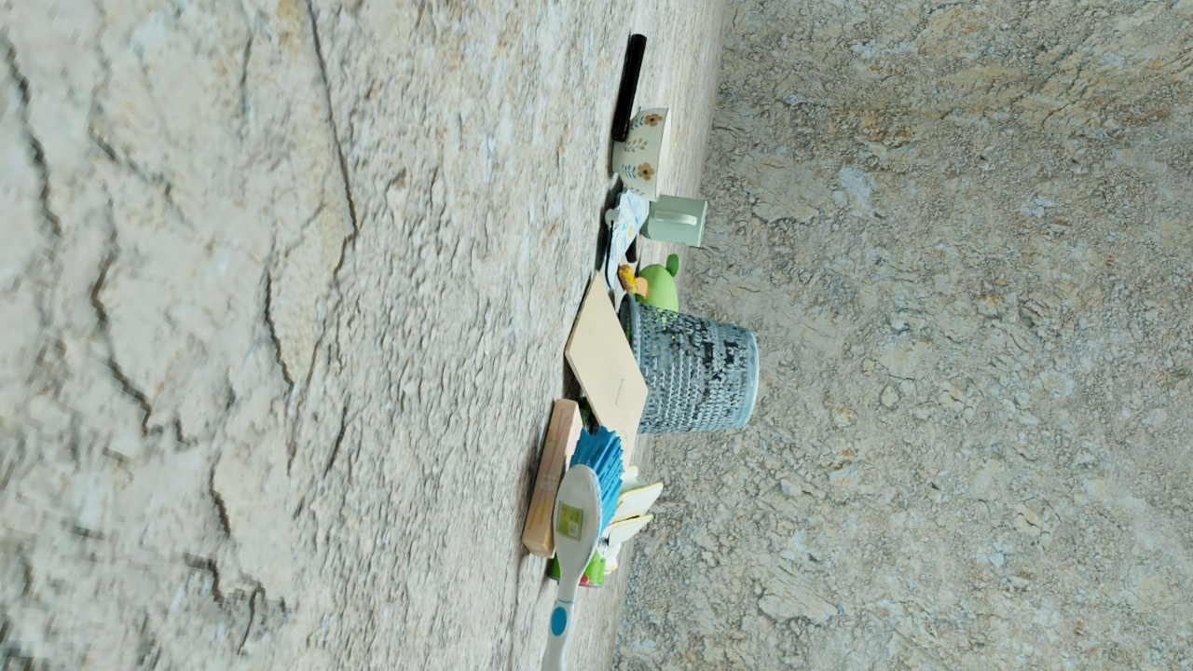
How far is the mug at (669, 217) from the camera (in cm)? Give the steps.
Opposite edges: (641, 227), (701, 236)
Actual size parallel to the image plane ≈ 10.6 cm
Size in pixels = √((701 − 641)² + (236 − 227)²) = 61 px
Focal length ≈ 860 px
Depth = focal length × actual size ÷ size in pixels = 860 × 10.6 ÷ 61 = 149.4 cm
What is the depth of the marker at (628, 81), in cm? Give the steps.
Opposite edges: (638, 33), (617, 141)
Actual size parallel to the image plane ≈ 13.0 cm
Size in pixels = √((638 − 617)² + (141 − 33)²) = 110 px
Depth = focal length × actual size ÷ size in pixels = 860 × 13.0 ÷ 110 = 101.6 cm
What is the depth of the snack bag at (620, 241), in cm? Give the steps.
Opposite edges: (645, 198), (608, 287)
Actual size parallel to the image plane ≈ 12.6 cm
Size in pixels = √((645 − 608)² + (287 − 198)²) = 96 px
Depth = focal length × actual size ÷ size in pixels = 860 × 12.6 ÷ 96 = 112.9 cm
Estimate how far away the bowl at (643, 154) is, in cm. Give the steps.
Opposite edges: (664, 107), (648, 199)
Actual size parallel to the image plane ≈ 11.5 cm
Size in pixels = √((664 − 648)² + (199 − 107)²) = 93 px
Depth = focal length × actual size ÷ size in pixels = 860 × 11.5 ÷ 93 = 106.3 cm
